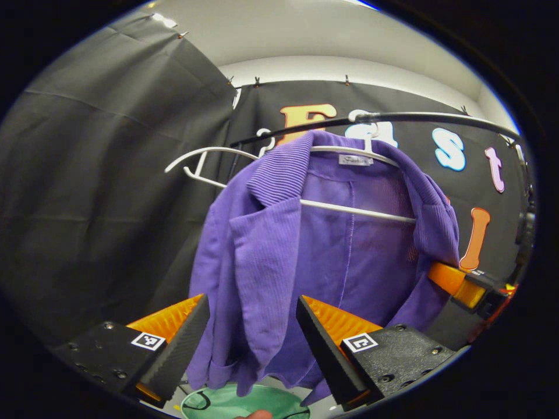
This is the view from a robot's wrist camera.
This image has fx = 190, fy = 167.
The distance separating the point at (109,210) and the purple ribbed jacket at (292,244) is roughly 56.1 cm.
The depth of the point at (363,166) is 25.0 cm.
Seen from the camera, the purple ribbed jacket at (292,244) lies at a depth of 19.7 cm.
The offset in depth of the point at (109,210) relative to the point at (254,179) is 16.7 cm.
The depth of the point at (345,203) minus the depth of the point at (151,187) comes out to -28.7 cm.
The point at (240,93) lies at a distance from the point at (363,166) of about 108.4 cm.
